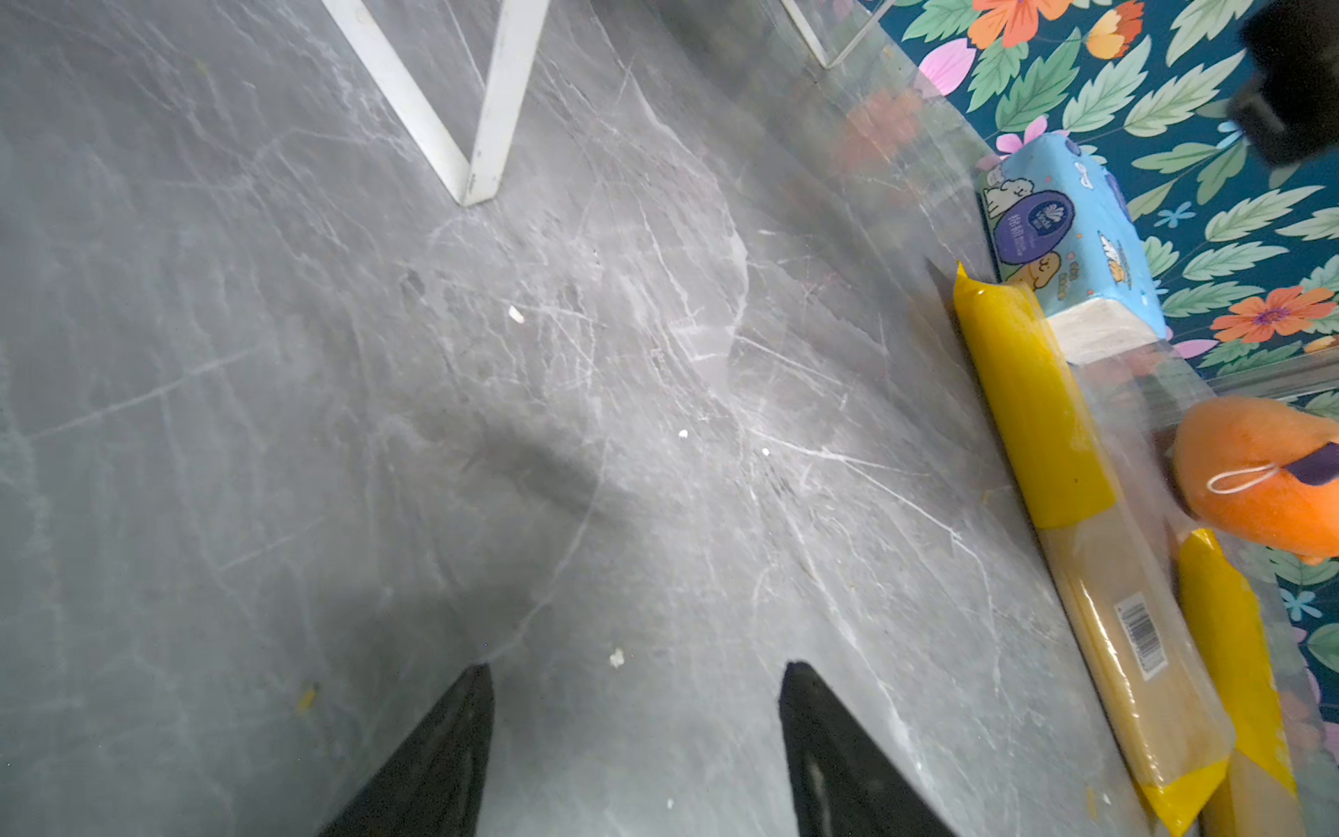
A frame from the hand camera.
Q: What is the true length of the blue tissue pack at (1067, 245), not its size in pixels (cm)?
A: About 16.0 cm.
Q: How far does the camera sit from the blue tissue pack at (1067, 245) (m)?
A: About 0.317 m.
